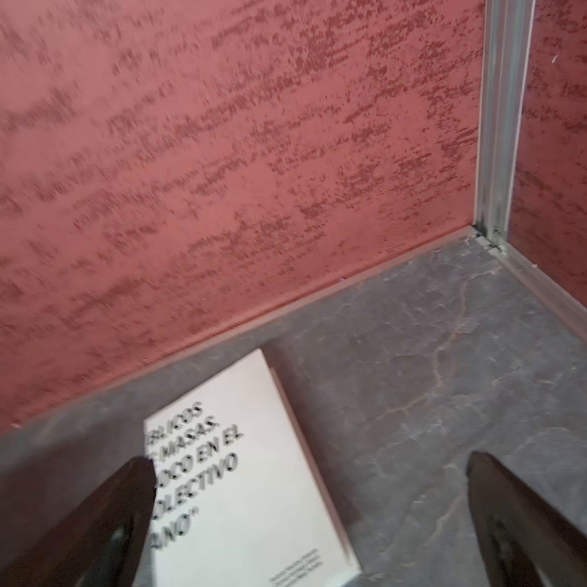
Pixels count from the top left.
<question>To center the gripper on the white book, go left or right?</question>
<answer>For the white book, it's left.</answer>
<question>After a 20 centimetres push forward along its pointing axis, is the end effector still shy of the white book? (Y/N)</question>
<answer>N</answer>
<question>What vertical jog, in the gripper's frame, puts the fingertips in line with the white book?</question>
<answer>Looks like 20.9 centimetres down.</answer>
